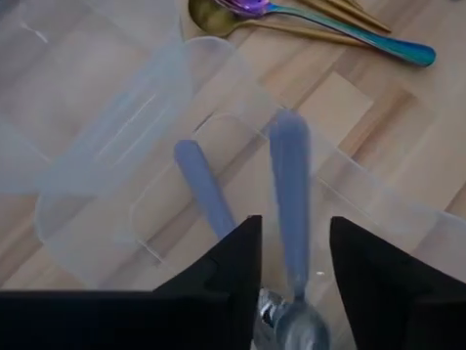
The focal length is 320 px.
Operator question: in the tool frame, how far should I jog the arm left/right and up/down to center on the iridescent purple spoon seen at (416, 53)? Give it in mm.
right 106 millimeters, then up 63 millimeters

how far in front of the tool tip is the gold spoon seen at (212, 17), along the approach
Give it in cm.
approximately 17.9 centimeters

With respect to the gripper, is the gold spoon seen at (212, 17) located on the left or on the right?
left

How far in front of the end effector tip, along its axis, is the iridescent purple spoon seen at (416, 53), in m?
approximately 0.176 meters

